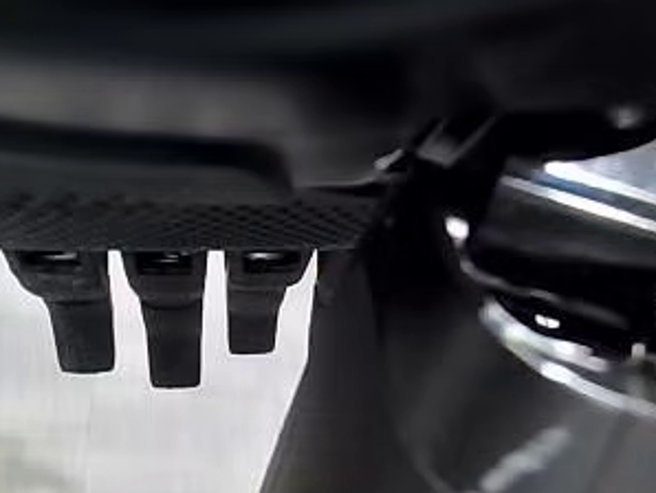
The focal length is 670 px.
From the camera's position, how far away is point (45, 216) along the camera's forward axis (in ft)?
0.276

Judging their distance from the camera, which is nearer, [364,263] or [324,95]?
[324,95]

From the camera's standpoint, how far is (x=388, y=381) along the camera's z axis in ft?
0.249

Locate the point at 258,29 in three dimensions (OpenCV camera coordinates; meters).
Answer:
(-0.006, -0.018, 0.056)

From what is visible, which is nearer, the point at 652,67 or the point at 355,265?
the point at 652,67

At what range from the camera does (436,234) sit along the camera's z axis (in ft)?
0.242

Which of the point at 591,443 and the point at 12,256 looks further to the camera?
the point at 12,256

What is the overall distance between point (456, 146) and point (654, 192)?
0.068 feet

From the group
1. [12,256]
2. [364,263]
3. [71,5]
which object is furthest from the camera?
[12,256]

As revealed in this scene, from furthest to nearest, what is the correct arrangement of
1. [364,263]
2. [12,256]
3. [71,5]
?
[12,256], [364,263], [71,5]

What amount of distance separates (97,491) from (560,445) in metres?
0.559

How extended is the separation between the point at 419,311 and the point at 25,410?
1.837 feet

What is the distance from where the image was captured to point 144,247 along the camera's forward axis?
3.71 inches

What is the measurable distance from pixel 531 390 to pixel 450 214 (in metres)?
0.020

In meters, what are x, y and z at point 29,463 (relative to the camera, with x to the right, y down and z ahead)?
(-0.252, 0.183, 0.529)

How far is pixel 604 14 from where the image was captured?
0.057 metres

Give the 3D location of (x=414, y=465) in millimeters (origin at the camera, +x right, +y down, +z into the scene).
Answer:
(10, 25, 74)

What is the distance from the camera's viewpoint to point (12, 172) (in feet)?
0.228

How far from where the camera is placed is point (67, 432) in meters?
0.552

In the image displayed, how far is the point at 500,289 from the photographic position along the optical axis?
0.244 feet

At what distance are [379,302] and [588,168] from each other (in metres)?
0.025

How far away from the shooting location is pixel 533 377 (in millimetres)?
68
